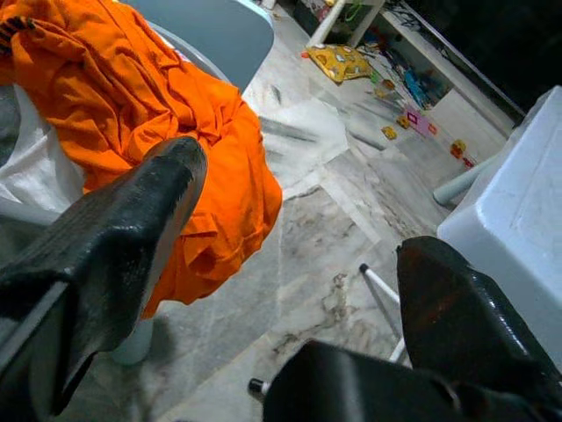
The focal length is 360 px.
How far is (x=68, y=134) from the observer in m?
0.307

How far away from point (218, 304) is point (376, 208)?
788 mm

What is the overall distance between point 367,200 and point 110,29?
48.70 inches

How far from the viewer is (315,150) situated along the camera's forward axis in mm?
1465

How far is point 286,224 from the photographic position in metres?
1.177

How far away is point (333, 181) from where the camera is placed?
140.6cm

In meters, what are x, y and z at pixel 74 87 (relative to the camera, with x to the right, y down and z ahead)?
(-0.175, -0.103, 0.303)

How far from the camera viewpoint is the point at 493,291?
71 mm

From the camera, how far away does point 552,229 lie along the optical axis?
31.2 cm

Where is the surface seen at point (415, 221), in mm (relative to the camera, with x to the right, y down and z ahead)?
(586, 55, 1509)

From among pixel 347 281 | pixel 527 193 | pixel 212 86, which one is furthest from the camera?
pixel 347 281

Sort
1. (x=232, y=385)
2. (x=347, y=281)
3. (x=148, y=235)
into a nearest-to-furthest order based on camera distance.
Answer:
(x=148, y=235)
(x=232, y=385)
(x=347, y=281)

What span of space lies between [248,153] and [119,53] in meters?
0.148

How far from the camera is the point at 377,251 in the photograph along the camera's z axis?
129.4 cm

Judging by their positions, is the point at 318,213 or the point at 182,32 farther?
the point at 318,213

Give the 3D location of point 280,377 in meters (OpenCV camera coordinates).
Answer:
(0.000, 0.029, 0.061)

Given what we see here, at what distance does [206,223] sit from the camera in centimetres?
27.6

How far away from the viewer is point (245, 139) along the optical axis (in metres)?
0.351

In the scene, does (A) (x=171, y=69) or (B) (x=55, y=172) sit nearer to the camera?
(B) (x=55, y=172)

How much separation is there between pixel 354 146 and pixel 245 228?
1383 millimetres

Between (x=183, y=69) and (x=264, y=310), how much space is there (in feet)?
2.407

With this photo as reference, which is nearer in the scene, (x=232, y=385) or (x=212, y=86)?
(x=212, y=86)

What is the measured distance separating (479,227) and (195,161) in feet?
0.842
